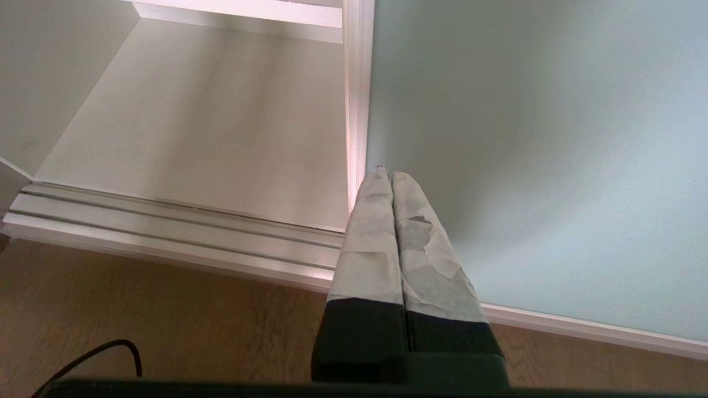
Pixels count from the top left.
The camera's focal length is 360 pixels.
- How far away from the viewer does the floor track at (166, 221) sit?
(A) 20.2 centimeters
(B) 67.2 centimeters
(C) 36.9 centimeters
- B
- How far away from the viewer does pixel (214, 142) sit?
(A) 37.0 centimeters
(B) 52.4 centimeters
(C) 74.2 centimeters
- C
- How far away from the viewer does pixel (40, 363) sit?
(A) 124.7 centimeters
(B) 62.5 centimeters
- B
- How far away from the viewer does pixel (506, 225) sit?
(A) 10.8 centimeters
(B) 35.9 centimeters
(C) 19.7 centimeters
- B
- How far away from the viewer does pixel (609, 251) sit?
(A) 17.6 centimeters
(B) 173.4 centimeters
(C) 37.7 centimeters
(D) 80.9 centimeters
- C
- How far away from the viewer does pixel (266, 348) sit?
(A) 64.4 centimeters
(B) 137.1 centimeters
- A
